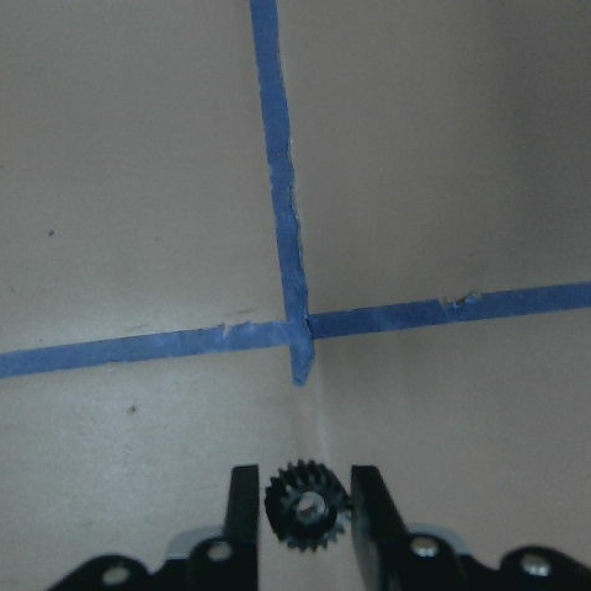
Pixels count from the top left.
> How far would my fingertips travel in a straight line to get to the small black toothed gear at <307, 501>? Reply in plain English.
Measured from the fingertips, the small black toothed gear at <307, 501> is 0.3 inches away.
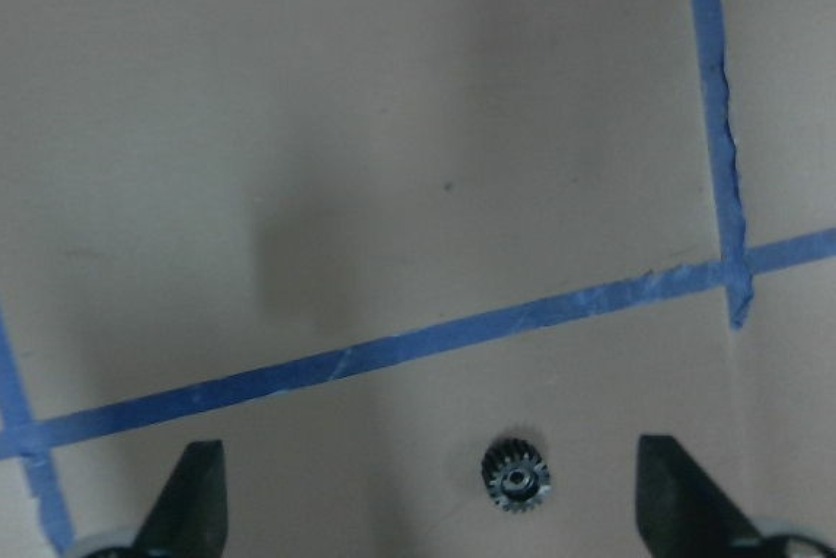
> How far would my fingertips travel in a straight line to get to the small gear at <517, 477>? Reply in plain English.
Measured from the fingertips, the small gear at <517, 477> is 2.2 inches away.
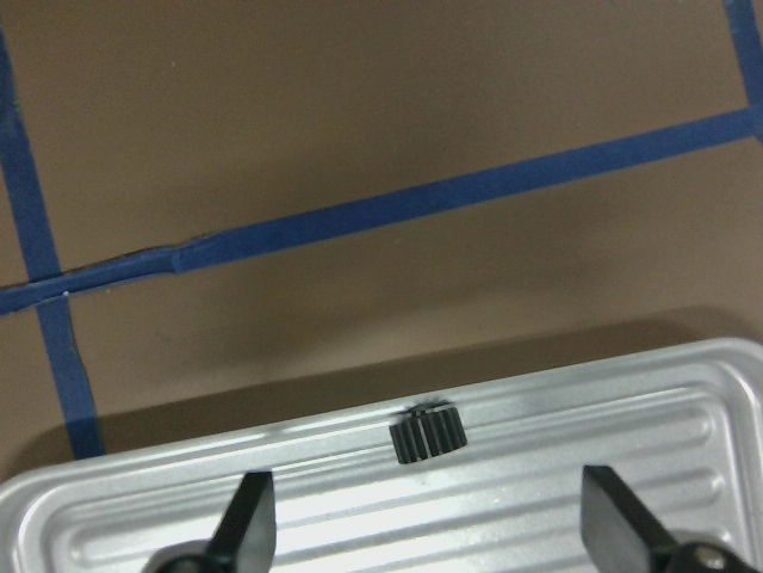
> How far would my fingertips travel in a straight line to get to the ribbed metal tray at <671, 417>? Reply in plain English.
Measured from the fingertips, the ribbed metal tray at <671, 417> is 3.3 inches away.
